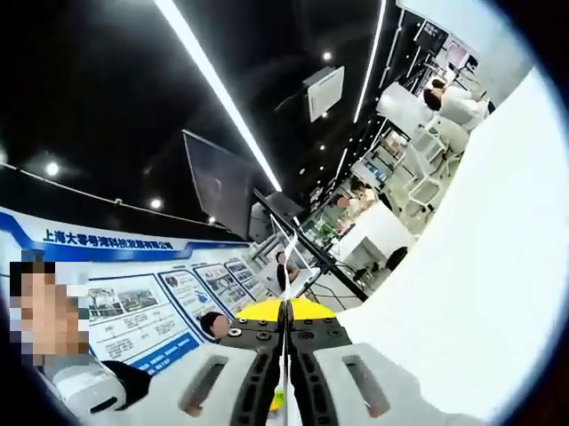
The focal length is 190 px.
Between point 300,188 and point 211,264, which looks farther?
point 300,188

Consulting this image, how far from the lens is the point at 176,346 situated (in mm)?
1164

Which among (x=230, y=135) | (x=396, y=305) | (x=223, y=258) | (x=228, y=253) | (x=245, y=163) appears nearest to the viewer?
(x=396, y=305)

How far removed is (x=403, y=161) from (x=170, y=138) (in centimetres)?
518.6

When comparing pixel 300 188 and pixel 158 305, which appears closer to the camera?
pixel 158 305

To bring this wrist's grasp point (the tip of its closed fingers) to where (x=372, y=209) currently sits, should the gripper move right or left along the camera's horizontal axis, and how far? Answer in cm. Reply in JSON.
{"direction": "right", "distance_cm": 93.0}

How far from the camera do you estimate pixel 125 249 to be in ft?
5.02

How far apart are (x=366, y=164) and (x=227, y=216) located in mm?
5501

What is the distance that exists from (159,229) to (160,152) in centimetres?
123.6

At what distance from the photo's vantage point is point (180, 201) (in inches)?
109.14

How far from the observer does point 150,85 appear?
1180 mm

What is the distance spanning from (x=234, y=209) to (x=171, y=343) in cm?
144.2

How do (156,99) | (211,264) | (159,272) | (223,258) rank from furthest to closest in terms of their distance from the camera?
(223,258), (211,264), (159,272), (156,99)

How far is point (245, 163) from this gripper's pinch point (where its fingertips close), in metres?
0.52

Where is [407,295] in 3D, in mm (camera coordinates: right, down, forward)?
(248, 163, 293)

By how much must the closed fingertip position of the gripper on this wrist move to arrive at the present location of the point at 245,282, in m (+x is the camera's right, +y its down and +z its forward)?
(-0.810, 1.321, 3.481)

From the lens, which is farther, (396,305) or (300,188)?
(300,188)

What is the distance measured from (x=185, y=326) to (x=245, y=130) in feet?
7.99

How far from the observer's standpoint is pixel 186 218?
3.17 m

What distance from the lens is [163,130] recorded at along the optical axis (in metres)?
1.72

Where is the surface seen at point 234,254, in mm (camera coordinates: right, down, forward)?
(-1237, 948, 4402)

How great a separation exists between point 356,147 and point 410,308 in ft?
20.39

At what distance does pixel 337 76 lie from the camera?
2.44 m

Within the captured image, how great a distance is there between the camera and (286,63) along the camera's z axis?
205.6 centimetres

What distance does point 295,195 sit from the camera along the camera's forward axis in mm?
5542

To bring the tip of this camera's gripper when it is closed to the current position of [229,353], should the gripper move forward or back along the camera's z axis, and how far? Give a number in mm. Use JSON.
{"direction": "back", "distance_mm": 62}

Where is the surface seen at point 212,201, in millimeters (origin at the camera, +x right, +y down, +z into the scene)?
(-377, -71, 919)
